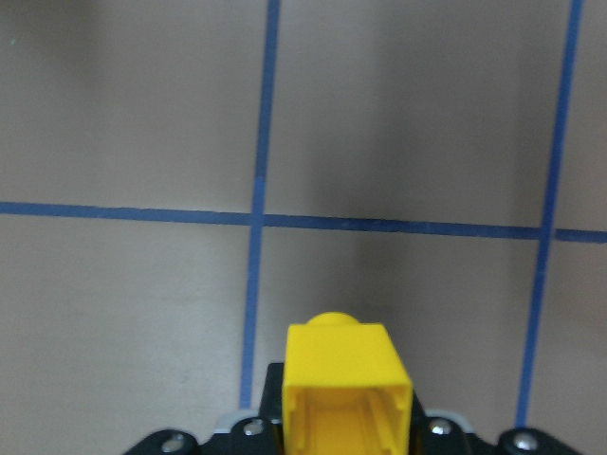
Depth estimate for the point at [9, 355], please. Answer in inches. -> 14.8
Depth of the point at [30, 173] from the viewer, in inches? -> 14.3
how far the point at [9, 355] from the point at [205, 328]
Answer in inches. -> 6.7
